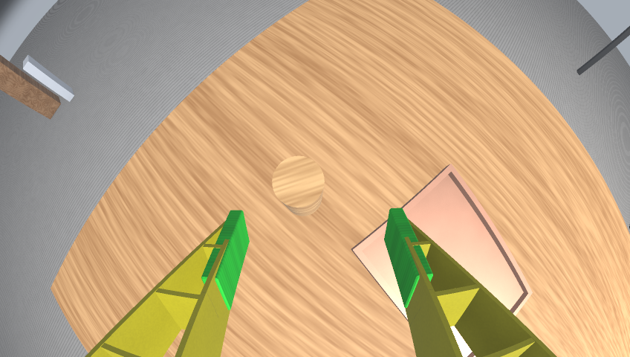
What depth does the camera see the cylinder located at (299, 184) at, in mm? 172
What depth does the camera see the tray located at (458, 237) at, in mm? 232
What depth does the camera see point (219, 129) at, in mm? 261
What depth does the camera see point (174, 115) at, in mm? 266
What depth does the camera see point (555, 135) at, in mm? 263
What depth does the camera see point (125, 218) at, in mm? 239
